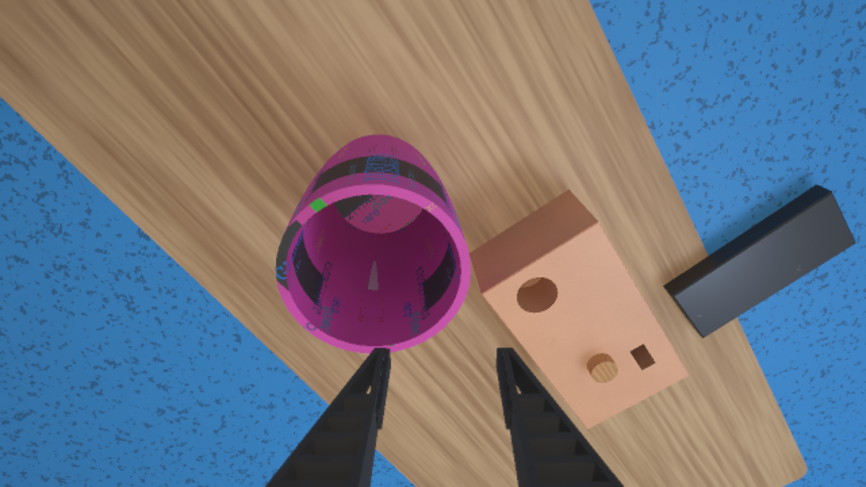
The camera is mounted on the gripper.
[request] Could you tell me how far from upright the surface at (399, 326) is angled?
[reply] about 0 degrees
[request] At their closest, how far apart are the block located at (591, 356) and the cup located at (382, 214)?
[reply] about 27 mm
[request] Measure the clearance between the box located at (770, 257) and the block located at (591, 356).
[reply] about 16 mm
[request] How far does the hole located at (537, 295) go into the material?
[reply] about 22 mm
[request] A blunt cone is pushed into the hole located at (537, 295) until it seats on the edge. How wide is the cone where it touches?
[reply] about 19 mm
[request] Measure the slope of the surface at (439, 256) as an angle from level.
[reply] about 87 degrees
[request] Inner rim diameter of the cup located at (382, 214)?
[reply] about 56 mm
